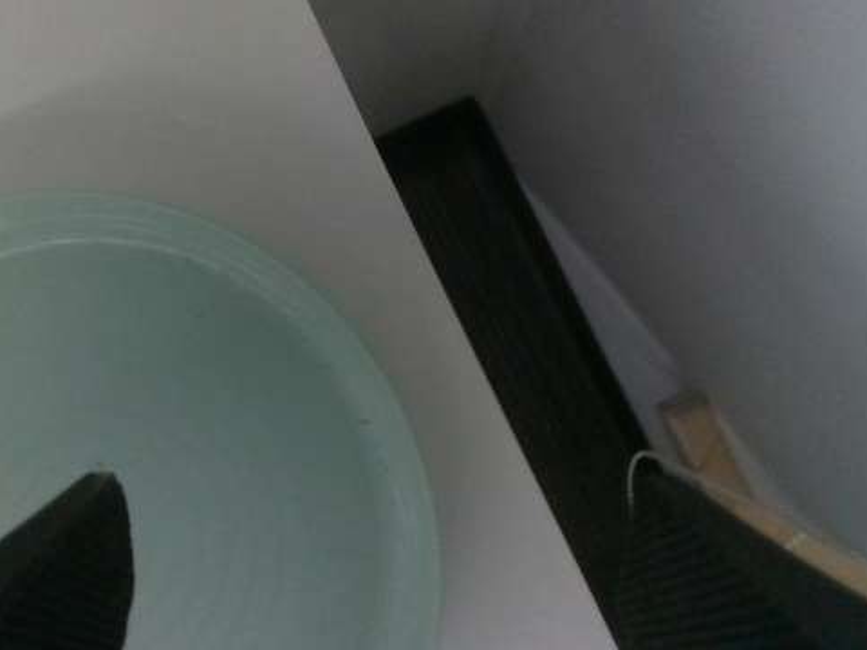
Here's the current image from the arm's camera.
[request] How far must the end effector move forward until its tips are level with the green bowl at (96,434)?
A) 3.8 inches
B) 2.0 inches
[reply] A
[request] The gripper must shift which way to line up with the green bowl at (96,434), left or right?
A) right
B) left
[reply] B
